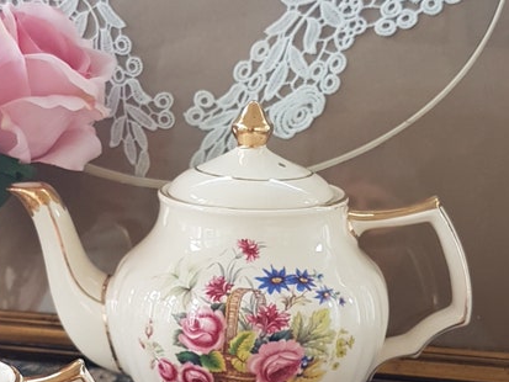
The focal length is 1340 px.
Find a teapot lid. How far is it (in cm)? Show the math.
Location: (252, 174)
Edge pixels: (169, 182), (342, 191)
Size in pixels = sqrt((342 - 169)^2 + (191 - 182)^2) = 173 px
Physical size ≈ 8.9 cm
Distance from the camera = focal length * physical size / size in pixels = 1340 * 8.9 / 173 = 68.9 cm
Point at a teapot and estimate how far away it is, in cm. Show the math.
Location: (244, 302)
Edge pixels: (52, 291), (466, 317)
Size in pixels = sqrt((466 - 52)^2 + (317 - 291)^2) = 415 px
Physical size ≈ 21.2 cm
Distance from the camera = focal length * physical size / size in pixels = 1340 * 21.2 / 415 = 68.5 cm
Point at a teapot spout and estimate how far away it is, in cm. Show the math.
Location: (70, 274)
Edge pixels: (33, 182), (112, 370)
Size in pixels = sqrt((112 - 33)^2 + (370 - 182)^2) = 204 px
Physical size ≈ 10.9 cm
Distance from the camera = focal length * physical size / size in pixels = 1340 * 10.9 / 204 = 71.6 cm
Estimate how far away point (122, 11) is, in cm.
77.0
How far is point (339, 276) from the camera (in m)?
0.681
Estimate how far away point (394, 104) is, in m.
0.754
